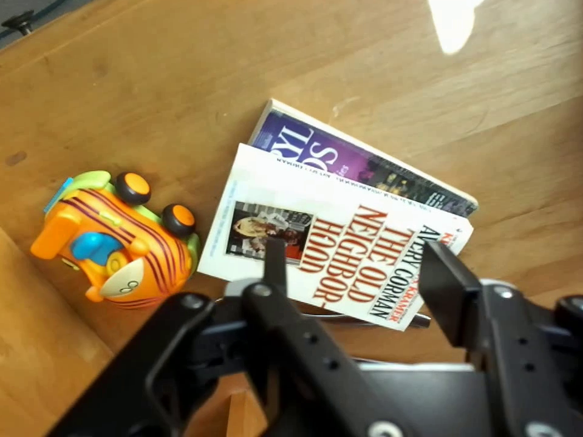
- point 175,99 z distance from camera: 319 mm
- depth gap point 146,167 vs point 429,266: 186 mm
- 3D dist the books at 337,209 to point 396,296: 94 mm
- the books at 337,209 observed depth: 316 mm
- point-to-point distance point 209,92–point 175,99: 25 mm
